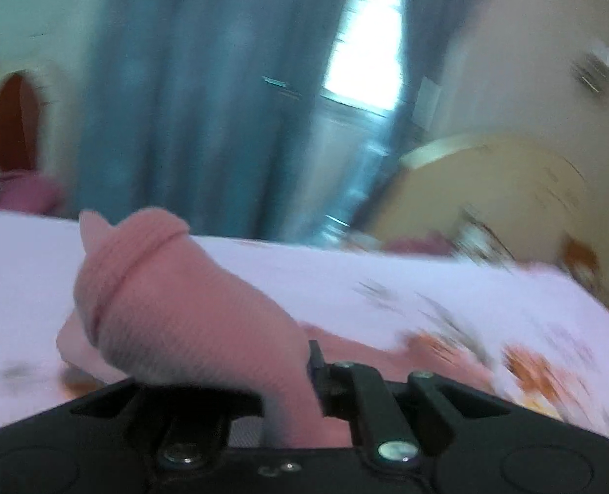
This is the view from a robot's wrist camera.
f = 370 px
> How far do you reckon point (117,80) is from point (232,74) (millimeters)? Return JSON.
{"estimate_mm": 397}
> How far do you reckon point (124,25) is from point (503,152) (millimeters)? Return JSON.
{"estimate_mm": 1610}
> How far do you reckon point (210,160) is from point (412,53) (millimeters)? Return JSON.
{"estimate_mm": 837}
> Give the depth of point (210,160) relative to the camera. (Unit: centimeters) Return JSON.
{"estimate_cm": 123.6}
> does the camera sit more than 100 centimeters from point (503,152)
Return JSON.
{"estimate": true}
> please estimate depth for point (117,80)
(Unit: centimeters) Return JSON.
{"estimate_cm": 102.9}
